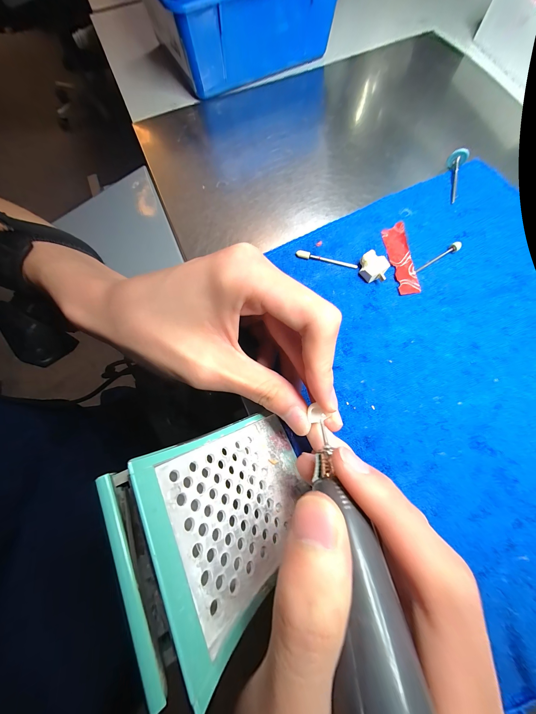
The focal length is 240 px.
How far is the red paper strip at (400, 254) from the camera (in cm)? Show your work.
Endpoints: (395, 223), (413, 294)
Real size ~ 5.5 cm
Size in the image = sqrt((413 - 395)**2 + (294 - 223)**2) = 73 px
Depth = focal length * real size / size in the image = 240 * 5.5 / 73 = 18.1 cm
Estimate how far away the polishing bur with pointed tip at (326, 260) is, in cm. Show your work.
Endpoints: (295, 252), (357, 268)
Real size ~ 5.0 cm
Size in the image = sqrt((357 - 295)**2 + (268 - 252)**2) = 64 px
Depth = focal length * real size / size in the image = 240 * 5.0 / 64 = 18.8 cm
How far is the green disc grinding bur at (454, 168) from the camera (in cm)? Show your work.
Endpoints: (468, 149), (451, 203)
Real size ~ 4.8 cm
Size in the image = sqrt((468 - 451)**2 + (203 - 149)**2) = 57 px
Depth = focal length * real size / size in the image = 240 * 4.8 / 57 = 20.2 cm
